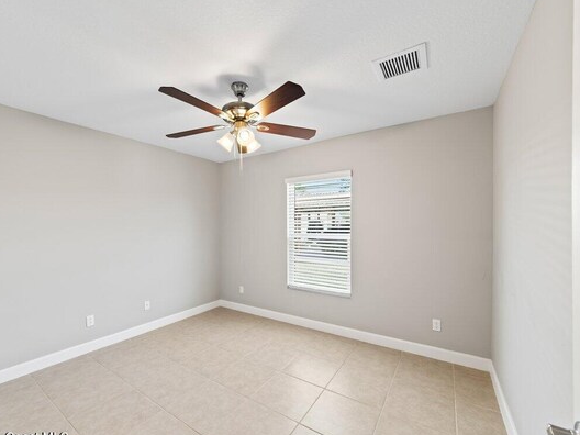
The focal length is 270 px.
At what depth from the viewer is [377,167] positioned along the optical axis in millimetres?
3256

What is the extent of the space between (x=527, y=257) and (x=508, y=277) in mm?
597

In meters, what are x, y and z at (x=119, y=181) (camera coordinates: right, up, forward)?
(-2.16, 0.45, 3.23)

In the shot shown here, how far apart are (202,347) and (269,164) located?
2668mm

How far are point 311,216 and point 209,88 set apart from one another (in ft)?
6.99

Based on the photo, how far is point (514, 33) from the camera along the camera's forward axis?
1730mm

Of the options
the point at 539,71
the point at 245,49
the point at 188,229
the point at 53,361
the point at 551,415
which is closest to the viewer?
the point at 551,415

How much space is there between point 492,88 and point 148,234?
4032 mm

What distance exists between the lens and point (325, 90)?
2339 mm

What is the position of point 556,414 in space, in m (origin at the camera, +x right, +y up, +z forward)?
(1.09, -0.82, 1.17)

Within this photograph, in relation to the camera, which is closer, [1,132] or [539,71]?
[539,71]

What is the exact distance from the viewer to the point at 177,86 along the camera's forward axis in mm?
2155

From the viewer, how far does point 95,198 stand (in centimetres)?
298

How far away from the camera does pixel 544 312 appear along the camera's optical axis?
1.32 meters

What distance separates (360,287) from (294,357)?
1142 millimetres

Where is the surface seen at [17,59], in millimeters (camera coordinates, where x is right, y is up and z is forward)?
(-1897, 1090, 1746)

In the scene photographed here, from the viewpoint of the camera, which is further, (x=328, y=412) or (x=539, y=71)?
(x=328, y=412)

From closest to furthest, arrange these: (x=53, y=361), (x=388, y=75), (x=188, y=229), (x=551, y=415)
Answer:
(x=551, y=415), (x=388, y=75), (x=53, y=361), (x=188, y=229)

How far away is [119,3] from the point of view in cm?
138

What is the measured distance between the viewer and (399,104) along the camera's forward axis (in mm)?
2648

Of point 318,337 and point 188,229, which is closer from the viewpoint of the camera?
point 318,337

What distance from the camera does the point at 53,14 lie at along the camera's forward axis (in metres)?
1.42

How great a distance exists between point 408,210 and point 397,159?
585 millimetres
